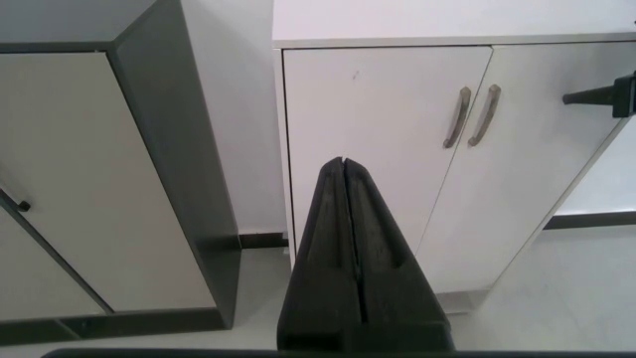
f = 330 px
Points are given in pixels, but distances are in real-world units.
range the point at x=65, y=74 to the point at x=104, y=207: 24.2 cm
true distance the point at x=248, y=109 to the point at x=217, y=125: 9.3 cm
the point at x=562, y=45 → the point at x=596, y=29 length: 5.0 cm
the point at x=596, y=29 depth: 42.5 cm
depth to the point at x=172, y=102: 56.0 cm
